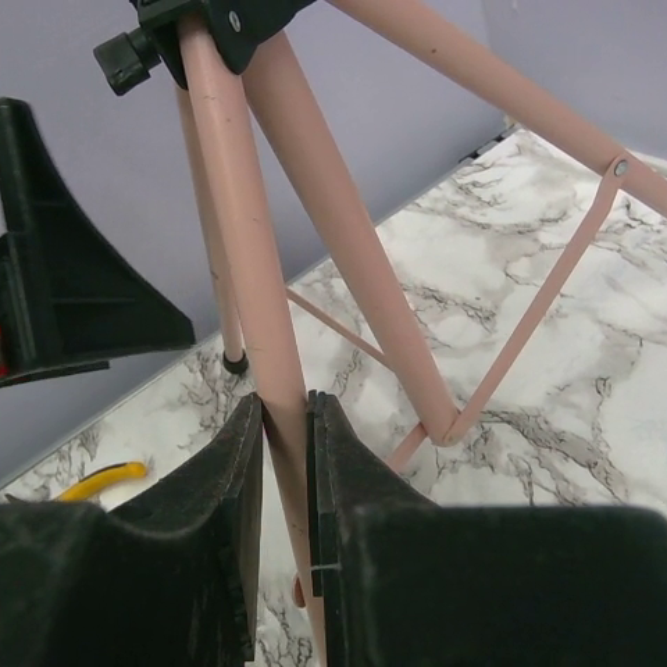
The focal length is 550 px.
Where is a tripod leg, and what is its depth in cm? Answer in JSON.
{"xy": [221, 111], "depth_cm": 12.8}
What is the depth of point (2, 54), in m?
0.361
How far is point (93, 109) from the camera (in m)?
0.399
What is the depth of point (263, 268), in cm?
13.6
